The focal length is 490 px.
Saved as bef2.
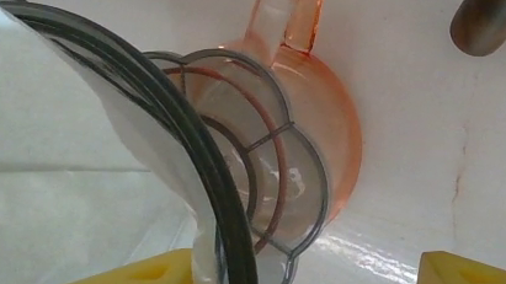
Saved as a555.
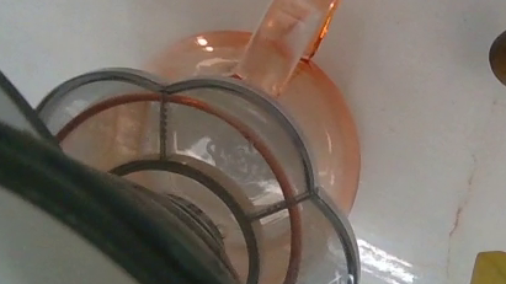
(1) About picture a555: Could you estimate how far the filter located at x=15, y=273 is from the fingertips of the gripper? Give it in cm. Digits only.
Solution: 6.2
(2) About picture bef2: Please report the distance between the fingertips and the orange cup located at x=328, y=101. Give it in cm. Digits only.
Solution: 15.1
